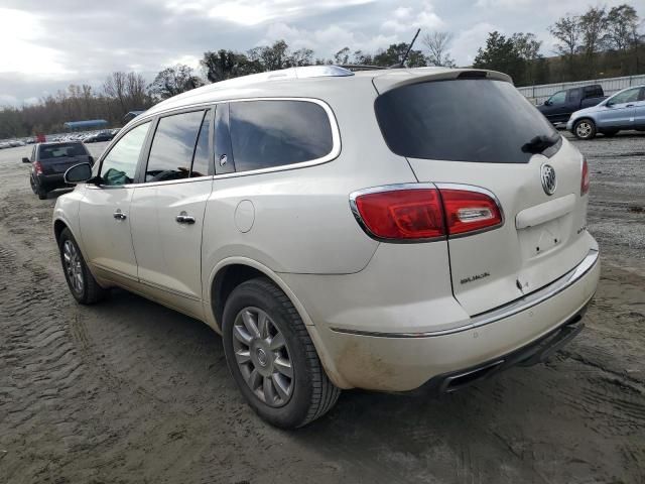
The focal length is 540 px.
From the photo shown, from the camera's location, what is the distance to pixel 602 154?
12930 mm

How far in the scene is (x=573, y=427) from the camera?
8.95 feet

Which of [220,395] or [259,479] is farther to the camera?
[220,395]

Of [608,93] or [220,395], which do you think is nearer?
[220,395]

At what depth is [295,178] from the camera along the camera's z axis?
8.59 feet

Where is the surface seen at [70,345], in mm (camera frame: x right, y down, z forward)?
(-2024, 828, 4312)

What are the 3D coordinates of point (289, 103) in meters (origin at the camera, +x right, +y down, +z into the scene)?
(-0.17, -0.73, 2.83)

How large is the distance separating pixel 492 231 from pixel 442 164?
36cm

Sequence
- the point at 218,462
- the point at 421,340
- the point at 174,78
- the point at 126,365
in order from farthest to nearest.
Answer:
the point at 174,78 → the point at 126,365 → the point at 218,462 → the point at 421,340

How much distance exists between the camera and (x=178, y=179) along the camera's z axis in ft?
11.3

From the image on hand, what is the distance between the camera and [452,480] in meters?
2.41

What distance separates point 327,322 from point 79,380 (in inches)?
86.3

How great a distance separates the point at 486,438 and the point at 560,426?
1.32 ft

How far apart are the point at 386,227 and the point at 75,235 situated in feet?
12.2

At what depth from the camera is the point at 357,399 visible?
3.15 metres

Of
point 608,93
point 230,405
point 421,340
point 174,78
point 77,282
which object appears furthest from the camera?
point 174,78

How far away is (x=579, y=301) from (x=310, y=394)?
1.44m

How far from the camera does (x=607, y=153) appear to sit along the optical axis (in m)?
13.0

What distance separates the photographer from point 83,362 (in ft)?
13.0

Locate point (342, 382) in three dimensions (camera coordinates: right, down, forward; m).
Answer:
(0.09, 0.66, 2.52)

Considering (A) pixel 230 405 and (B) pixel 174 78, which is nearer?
(A) pixel 230 405

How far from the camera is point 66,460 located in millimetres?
2818

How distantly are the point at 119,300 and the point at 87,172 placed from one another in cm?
134
